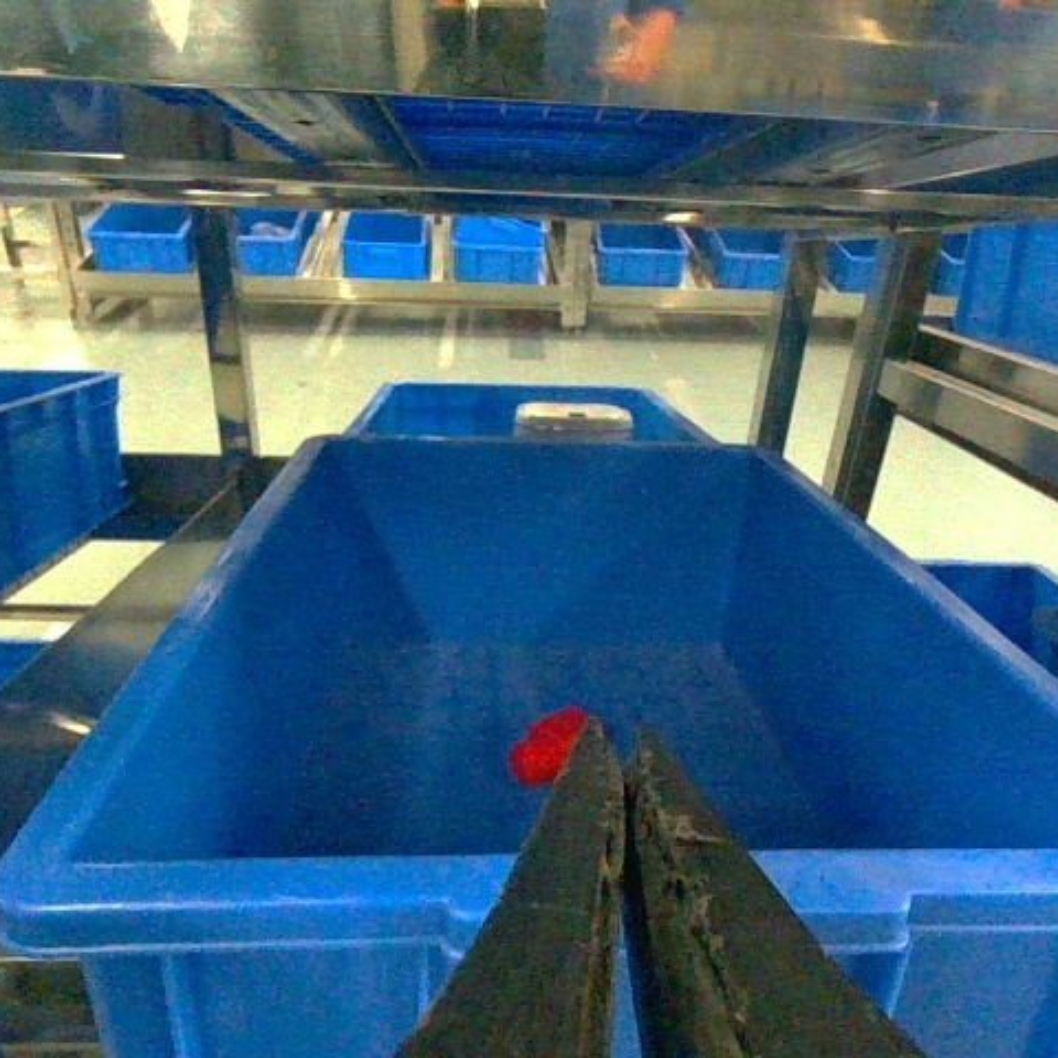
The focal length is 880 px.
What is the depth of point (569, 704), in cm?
64.7
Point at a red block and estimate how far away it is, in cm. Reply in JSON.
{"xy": [549, 743], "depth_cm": 54.1}
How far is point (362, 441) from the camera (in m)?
0.665
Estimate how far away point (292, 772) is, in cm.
51.3
